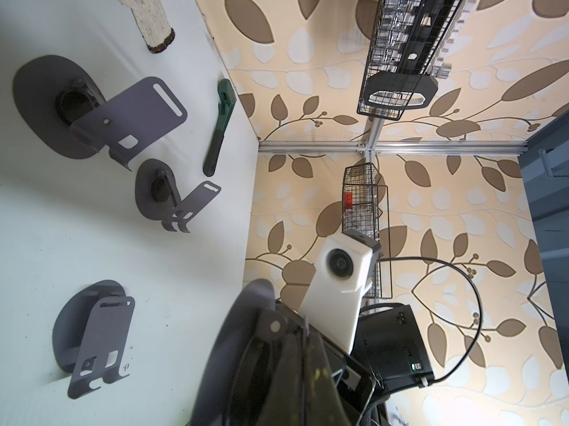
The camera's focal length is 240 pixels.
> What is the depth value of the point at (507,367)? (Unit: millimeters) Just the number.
629
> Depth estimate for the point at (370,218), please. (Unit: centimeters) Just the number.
64.5
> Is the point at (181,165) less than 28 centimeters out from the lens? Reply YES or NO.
NO
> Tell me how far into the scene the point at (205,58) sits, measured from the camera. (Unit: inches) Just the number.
19.5
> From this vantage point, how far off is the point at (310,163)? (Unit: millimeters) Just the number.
918
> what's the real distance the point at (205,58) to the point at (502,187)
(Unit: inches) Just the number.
38.7
